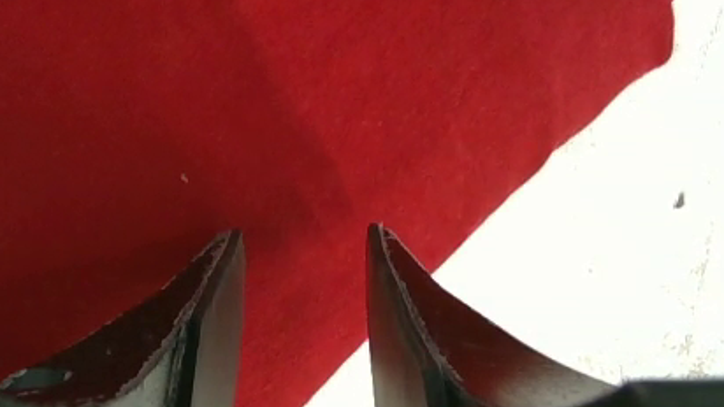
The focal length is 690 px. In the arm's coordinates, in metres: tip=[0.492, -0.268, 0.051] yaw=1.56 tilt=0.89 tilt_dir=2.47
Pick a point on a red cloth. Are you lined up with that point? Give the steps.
Red cloth: at (94, 2)
Where the gripper would land if lowered vertically: (241, 217)
Offset right in the picture ≈ -0.034 m
Offset up in the picture ≈ 0.052 m
Picture right, in the arm's axes = (cos(yaw), sin(yaw)) = (cos(1.56), sin(1.56)) = (0.011, 1.000)
Picture up, in the arm's axes = (-sin(yaw), cos(yaw)) = (-1.000, 0.011)
Move = offset right × picture right + offset up × picture up = -0.034 × (0.011, 1.000) + 0.052 × (-1.000, 0.011) = (-0.052, -0.033) m
New position = tip + move = (0.492, -0.268) + (-0.052, -0.033) = (0.440, -0.301) m
Length of the move = √((-0.052)² + (-0.033)²) = 0.062 m
Lined up (within 0.02 m)? 0.062 ≥ 0.02, so no
